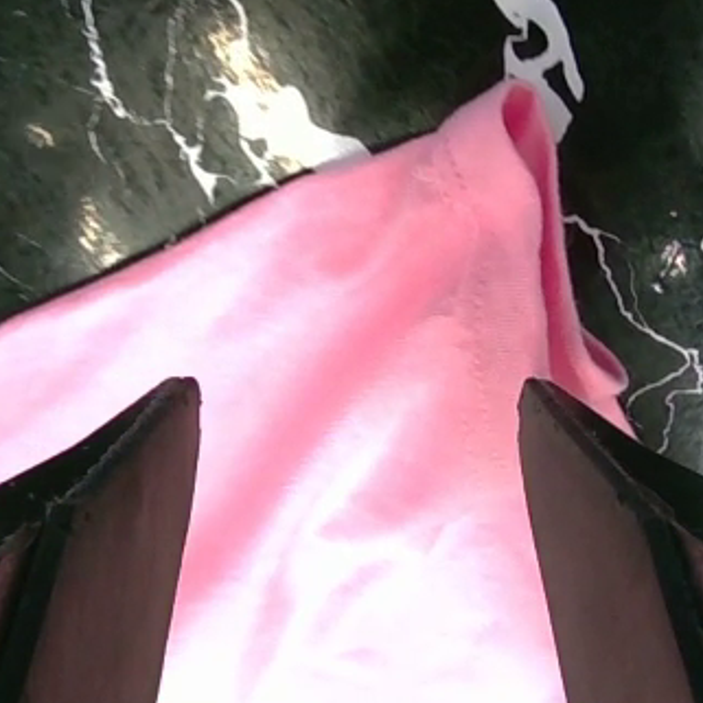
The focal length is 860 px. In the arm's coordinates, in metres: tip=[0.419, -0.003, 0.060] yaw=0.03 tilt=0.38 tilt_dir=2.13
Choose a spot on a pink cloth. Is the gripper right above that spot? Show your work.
Pink cloth: pixel (364, 318)
Going straight down, the gripper lands at: (398, 272)
Error right in the picture ≈ -0.008 m
Error up in the picture ≈ -0.014 m
Picture right, in the arm's axes = (cos(yaw), sin(yaw)) = (cos(0.03), sin(0.03)) = (1.000, 0.030)
Picture up, in the arm's axes = (-sin(yaw), cos(yaw)) = (-0.030, 1.000)
Move = error right × picture right + error up × picture up = -0.008 × (1.000, 0.030) + (-0.014) × (-0.030, 1.000) = (-0.008, -0.014) m
Goal = tip + move = (0.419, -0.003) + (-0.008, -0.014) = (0.411, -0.017) m
Distance to move = √((-0.008)² + (-0.014)²) = 0.016 m
Lined up (within 0.02 m)? 0.016 < 0.02, so yes
